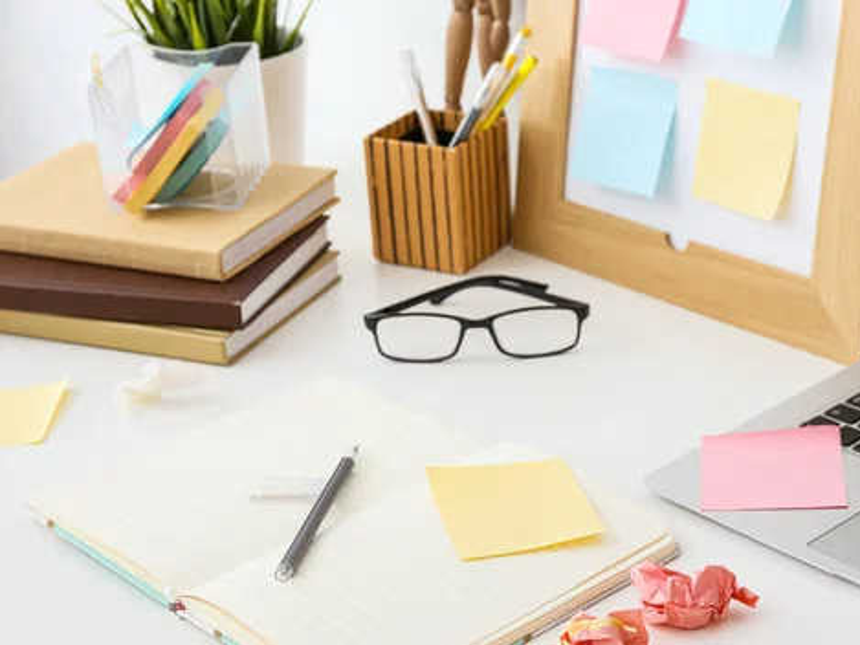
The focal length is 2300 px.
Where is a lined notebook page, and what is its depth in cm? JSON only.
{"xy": [409, 590], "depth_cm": 109.8}
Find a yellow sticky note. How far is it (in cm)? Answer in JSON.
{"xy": [512, 506], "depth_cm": 116.1}
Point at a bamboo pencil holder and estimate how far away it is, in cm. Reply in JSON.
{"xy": [439, 195], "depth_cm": 143.5}
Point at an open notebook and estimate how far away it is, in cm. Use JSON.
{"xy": [360, 561], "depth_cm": 111.8}
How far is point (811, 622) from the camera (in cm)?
109.7
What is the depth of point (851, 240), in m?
1.305
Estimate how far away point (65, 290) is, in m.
1.345
